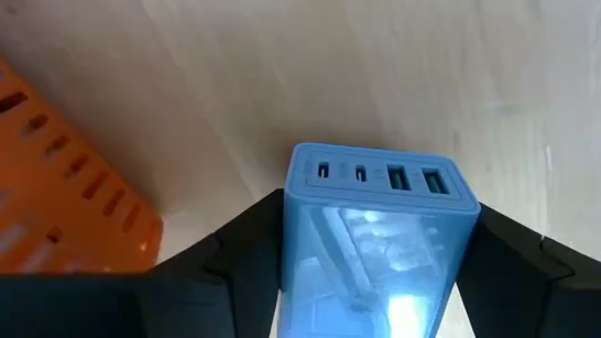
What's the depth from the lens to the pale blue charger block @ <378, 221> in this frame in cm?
Close to 8.0 cm.

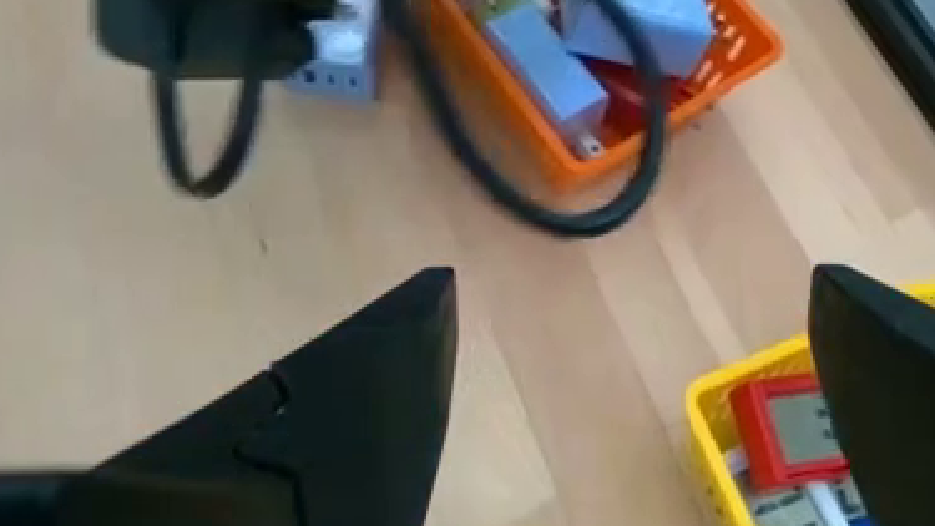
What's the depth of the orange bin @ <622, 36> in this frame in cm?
Close to 32.6 cm.

